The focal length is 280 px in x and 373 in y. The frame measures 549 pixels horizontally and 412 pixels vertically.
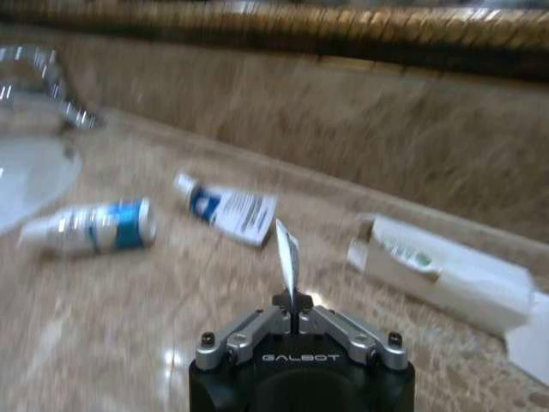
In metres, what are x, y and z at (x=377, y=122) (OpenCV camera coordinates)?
(0.132, -0.088, 0.361)

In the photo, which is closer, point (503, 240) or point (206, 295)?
point (206, 295)

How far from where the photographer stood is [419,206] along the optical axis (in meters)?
0.37

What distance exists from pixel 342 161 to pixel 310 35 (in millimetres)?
136

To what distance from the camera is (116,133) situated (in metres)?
0.59

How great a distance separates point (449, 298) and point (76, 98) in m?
0.74

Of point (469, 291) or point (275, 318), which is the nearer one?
point (275, 318)

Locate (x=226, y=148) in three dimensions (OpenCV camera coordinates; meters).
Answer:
(-0.092, -0.088, 0.515)

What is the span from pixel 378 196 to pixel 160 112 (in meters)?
0.45

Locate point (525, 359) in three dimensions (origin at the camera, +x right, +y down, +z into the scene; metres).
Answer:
(0.199, 0.088, 0.221)

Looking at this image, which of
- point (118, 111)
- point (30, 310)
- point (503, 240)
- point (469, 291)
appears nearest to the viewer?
point (469, 291)

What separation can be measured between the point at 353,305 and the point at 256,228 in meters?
0.13

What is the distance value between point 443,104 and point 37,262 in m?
0.49

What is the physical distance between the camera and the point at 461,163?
0.33 metres

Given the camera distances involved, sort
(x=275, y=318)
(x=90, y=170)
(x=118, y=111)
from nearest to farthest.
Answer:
(x=275, y=318), (x=90, y=170), (x=118, y=111)

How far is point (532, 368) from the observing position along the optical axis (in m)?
0.22

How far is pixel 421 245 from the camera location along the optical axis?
0.27 m

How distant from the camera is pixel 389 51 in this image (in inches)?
12.70

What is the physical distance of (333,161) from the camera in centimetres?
41.4

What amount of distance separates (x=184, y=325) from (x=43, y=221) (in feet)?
0.67

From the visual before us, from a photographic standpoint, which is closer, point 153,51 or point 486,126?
point 486,126

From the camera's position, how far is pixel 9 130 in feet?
2.14

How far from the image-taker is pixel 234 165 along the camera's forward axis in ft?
1.56
